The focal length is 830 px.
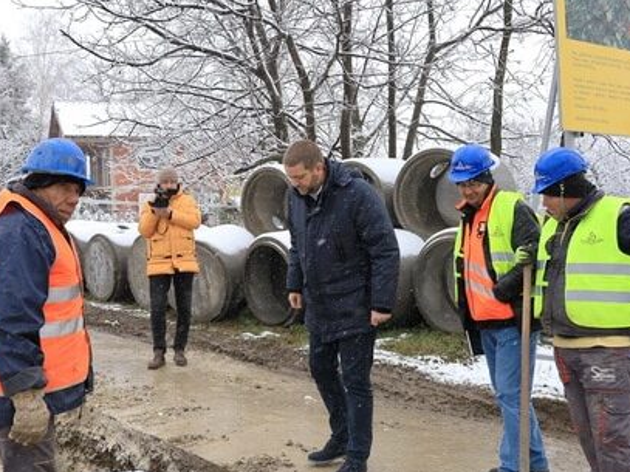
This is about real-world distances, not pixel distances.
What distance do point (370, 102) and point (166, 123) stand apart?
317cm

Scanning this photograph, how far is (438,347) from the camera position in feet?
26.9

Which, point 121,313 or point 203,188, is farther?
point 203,188

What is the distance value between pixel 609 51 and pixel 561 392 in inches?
124

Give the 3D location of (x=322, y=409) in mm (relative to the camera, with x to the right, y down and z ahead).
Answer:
(57, 1325, 6310)

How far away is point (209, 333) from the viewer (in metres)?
9.49

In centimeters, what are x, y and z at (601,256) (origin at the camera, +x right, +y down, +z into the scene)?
(128, 9, 384)

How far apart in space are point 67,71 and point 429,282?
3848cm

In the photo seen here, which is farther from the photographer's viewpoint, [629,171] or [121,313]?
[629,171]

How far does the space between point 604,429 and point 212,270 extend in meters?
6.48

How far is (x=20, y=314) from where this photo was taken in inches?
108

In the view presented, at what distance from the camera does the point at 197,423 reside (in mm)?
5831

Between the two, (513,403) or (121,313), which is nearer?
(513,403)

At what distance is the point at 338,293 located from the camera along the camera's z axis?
4.50 m

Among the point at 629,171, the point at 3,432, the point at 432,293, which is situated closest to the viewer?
the point at 3,432

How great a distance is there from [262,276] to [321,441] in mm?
4606

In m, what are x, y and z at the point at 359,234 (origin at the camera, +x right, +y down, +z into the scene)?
(0.24, -0.01, 4.49)

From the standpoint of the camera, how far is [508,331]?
4.32 meters

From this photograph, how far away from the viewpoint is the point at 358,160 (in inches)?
371

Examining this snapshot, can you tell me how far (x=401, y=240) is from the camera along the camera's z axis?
8.68 metres

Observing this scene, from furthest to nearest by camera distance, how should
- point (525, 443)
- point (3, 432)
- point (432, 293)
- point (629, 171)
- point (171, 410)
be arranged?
1. point (629, 171)
2. point (432, 293)
3. point (171, 410)
4. point (525, 443)
5. point (3, 432)

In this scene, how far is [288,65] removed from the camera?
12727mm

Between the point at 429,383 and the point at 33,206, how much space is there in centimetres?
491
